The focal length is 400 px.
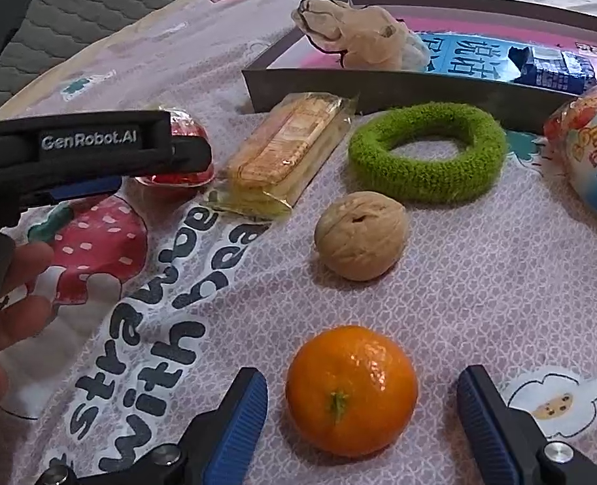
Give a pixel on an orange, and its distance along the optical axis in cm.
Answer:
[350, 389], 9.9 cm

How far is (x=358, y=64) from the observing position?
271 millimetres

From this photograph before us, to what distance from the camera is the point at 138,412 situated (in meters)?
0.136

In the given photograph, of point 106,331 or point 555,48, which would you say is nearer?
point 106,331

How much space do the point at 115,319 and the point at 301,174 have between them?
0.109 meters

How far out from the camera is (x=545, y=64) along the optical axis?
0.684ft

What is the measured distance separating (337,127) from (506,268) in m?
0.120

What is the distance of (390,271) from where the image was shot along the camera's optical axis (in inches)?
5.78

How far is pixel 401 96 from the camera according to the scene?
0.221 metres

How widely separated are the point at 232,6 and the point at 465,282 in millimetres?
562

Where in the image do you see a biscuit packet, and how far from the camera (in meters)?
(290,147), 0.192 meters

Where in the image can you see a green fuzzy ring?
(427, 154)

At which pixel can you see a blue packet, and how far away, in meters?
(552, 69), 0.201 meters

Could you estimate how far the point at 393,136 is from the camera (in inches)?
7.82

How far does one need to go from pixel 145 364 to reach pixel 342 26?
0.733 feet

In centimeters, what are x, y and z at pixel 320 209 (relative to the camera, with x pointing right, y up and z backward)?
(1.0, 1.5, -18.2)

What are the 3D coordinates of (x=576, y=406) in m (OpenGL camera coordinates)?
(0.078, -0.047, -0.087)

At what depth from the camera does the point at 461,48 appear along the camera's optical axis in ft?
0.962

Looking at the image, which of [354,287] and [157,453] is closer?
[157,453]

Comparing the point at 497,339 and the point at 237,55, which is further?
the point at 237,55

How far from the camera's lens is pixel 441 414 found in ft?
0.354

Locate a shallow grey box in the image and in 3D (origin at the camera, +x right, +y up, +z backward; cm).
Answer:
(499, 104), at (11.0, 8.0, -19.6)

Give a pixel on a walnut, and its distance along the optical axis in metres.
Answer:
[361,235], 0.136 metres
